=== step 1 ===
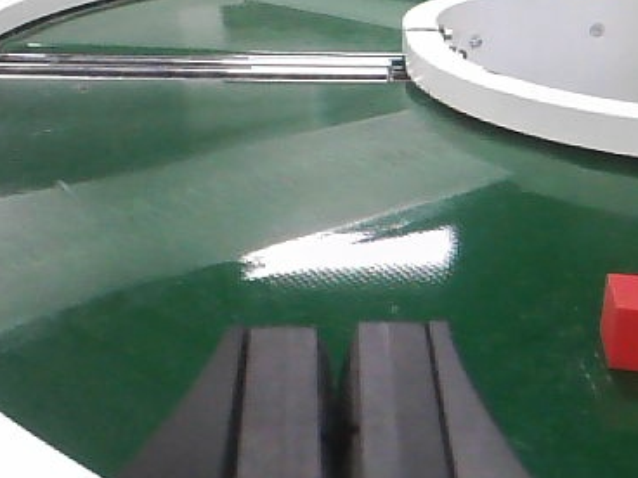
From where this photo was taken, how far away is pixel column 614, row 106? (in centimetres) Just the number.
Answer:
67.1
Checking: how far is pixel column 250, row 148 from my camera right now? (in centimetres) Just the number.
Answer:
70.3
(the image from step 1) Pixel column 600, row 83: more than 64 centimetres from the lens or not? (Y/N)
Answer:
Y
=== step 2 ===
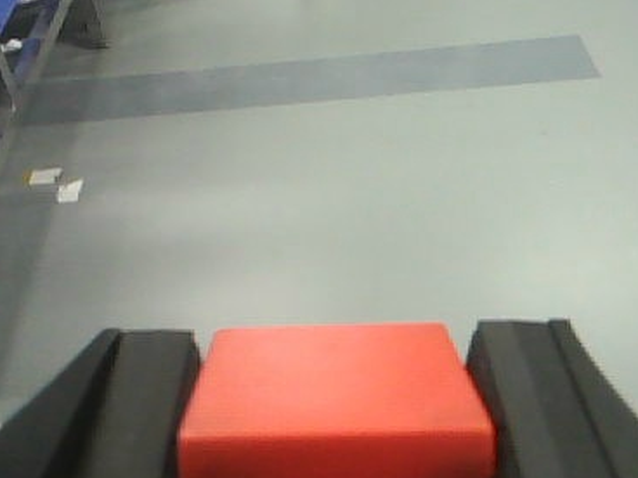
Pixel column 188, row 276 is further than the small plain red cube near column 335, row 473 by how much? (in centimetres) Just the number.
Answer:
145.7
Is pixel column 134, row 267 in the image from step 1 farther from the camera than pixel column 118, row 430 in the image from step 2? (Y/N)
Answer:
Y
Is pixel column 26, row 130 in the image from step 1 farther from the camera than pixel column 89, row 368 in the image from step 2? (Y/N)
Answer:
Y
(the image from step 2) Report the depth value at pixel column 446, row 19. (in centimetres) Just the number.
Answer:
213.9
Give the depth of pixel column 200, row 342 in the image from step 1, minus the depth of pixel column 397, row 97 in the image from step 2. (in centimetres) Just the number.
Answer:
-146.0
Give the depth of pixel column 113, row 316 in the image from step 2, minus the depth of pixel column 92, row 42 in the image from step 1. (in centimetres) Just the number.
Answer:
47.7
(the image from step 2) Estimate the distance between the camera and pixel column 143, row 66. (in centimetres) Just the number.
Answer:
209.7
